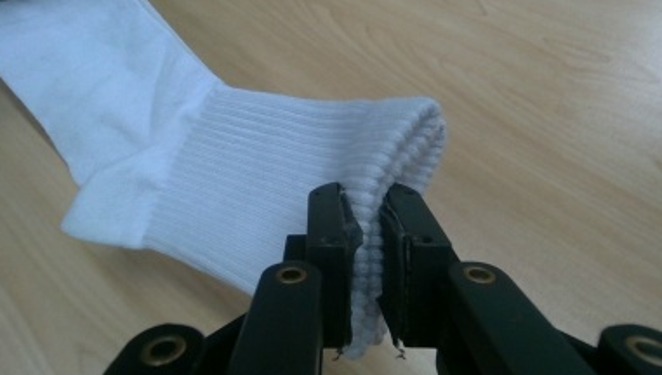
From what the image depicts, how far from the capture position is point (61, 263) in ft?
0.615

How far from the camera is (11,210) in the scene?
20.6 cm

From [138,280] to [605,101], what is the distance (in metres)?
0.254

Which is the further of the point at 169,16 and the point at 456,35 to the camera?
the point at 169,16

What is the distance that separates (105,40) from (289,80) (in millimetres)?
97

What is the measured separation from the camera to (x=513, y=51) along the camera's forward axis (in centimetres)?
22.1

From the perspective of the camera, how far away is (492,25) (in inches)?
9.18

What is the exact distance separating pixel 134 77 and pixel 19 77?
0.212ft

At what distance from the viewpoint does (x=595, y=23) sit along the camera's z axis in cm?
22.5

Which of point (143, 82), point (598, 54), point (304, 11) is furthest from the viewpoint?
point (304, 11)

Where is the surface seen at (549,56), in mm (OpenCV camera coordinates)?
(125, -75, 217)

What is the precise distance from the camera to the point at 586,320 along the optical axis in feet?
0.494

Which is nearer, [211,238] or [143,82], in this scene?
[211,238]

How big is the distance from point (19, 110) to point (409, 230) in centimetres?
28.0

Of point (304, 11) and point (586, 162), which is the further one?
point (304, 11)

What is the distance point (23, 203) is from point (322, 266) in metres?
0.217

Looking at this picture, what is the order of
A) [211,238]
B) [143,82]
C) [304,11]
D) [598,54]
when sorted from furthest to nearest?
[304,11] > [598,54] > [143,82] > [211,238]

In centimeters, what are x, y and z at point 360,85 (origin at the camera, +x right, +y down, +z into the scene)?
(1.7, -5.9, 22.1)

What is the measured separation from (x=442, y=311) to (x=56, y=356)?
0.180m

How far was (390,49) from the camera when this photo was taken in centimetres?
23.2

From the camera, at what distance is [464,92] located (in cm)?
21.1

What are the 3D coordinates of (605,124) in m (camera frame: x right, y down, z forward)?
(0.140, -0.032, 0.192)

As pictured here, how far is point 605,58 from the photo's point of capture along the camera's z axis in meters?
0.212
